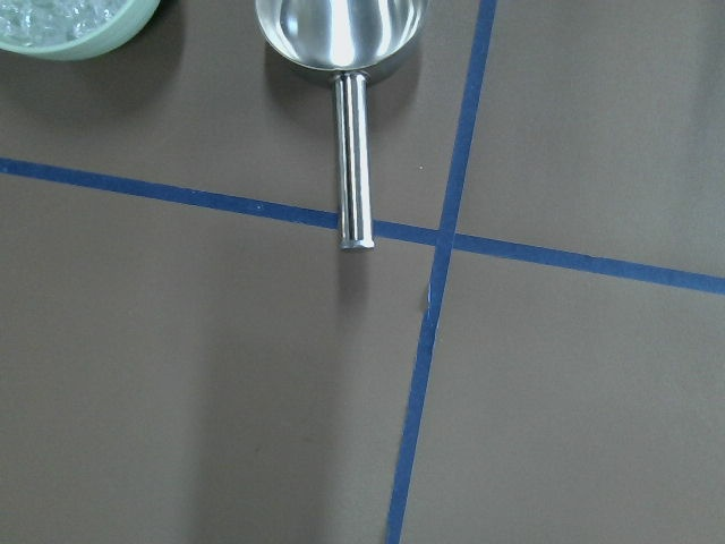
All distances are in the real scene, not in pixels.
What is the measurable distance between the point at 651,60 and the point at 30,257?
40.7cm

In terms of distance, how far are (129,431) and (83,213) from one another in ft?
0.467

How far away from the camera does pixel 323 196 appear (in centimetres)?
32.6

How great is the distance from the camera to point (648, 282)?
1.031 ft

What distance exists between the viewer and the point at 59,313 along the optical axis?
0.337 m

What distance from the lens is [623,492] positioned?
31.5cm

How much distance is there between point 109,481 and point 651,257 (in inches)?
14.38

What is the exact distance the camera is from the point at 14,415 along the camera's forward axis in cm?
33.8

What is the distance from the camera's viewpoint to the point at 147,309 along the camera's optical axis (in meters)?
0.333

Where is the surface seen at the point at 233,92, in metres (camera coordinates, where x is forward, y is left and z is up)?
(0.329, 0.082, 0.112)

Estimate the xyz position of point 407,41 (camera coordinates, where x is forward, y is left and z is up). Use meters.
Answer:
(0.281, -0.023, 0.123)

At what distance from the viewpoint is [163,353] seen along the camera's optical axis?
0.332m

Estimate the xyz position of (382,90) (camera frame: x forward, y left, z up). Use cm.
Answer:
(32.3, -1.1, 11.1)

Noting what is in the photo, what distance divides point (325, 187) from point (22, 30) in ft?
0.638

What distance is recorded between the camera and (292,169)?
327 mm

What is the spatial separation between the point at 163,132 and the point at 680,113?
1.040 ft

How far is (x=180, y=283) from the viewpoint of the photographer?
332 millimetres
